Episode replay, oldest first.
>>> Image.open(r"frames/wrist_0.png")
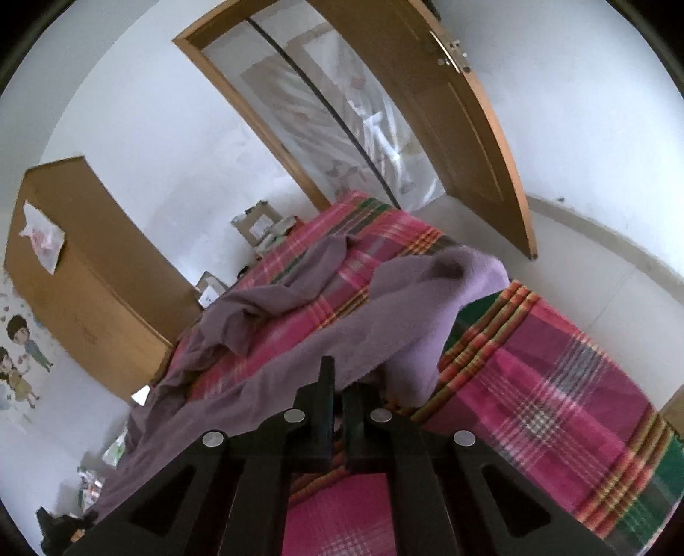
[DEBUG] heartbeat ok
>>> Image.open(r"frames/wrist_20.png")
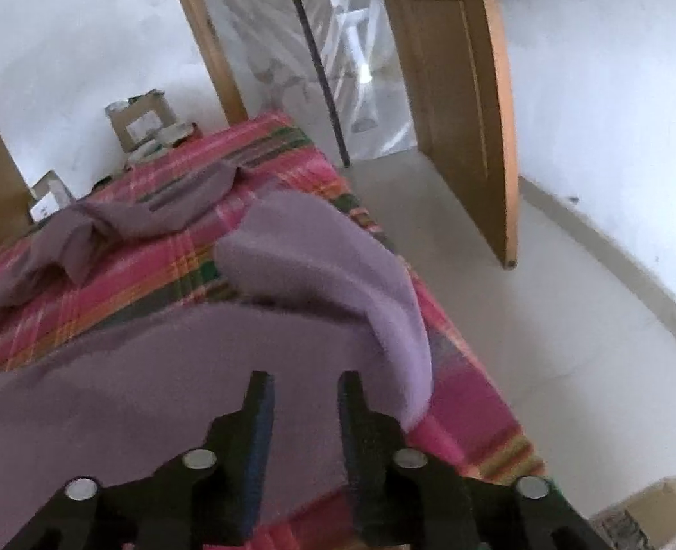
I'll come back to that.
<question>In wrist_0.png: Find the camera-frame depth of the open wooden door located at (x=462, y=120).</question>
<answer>81 cm.</answer>
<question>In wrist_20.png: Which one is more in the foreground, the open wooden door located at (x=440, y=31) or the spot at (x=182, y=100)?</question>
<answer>The open wooden door located at (x=440, y=31).</answer>
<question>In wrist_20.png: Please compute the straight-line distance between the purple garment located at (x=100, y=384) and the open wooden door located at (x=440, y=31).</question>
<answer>130 cm.</answer>
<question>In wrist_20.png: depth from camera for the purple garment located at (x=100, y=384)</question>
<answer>22 cm.</answer>
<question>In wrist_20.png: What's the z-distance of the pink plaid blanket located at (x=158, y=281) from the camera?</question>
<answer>33 cm.</answer>
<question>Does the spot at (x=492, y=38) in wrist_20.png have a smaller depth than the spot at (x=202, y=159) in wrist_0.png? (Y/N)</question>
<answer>Y.</answer>
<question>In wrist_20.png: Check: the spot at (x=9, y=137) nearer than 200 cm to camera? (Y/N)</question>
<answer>Y.</answer>
